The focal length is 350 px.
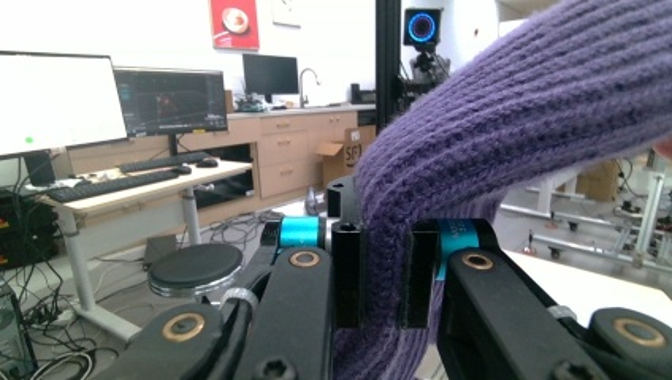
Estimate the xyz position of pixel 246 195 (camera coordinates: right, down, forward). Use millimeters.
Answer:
(-766, 48, 2932)

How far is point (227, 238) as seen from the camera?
246.6cm

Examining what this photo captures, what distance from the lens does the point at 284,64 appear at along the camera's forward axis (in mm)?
3393

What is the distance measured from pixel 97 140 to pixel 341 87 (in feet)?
9.816

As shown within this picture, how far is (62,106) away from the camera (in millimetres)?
1317

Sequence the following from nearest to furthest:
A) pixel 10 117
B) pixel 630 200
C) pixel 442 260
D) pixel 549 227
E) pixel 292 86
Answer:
pixel 442 260 → pixel 10 117 → pixel 549 227 → pixel 630 200 → pixel 292 86

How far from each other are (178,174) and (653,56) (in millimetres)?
1639

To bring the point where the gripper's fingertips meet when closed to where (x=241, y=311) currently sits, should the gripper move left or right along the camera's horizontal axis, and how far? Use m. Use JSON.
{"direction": "left", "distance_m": 0.028}

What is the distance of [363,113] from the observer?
383.5 centimetres

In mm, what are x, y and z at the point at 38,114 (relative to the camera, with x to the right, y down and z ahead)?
(-1102, -279, 1264)

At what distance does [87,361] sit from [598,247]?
2.656 m

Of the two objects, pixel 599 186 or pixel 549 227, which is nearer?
pixel 549 227

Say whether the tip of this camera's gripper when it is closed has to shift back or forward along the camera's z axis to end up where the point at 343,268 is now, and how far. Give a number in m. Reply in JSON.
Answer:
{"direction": "back", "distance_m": 0.026}

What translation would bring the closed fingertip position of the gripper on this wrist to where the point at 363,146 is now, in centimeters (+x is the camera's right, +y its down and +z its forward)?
(24.6, -41.5, 311.9)

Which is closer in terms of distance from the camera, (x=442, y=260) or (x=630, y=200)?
(x=442, y=260)

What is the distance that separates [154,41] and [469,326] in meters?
3.209

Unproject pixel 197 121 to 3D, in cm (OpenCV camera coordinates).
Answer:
(-73.9, -36.6, 182.3)

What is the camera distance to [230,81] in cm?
314.4

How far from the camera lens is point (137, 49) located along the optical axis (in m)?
2.593

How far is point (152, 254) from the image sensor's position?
7.187 ft

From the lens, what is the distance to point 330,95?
3950 millimetres

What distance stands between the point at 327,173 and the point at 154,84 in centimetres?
182.2

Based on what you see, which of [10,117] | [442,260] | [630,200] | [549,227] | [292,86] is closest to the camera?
[442,260]

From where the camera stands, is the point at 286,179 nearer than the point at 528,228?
No

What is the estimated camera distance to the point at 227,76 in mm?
3117

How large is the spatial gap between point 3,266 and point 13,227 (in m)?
0.247

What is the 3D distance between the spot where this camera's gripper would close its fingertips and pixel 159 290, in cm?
116.5
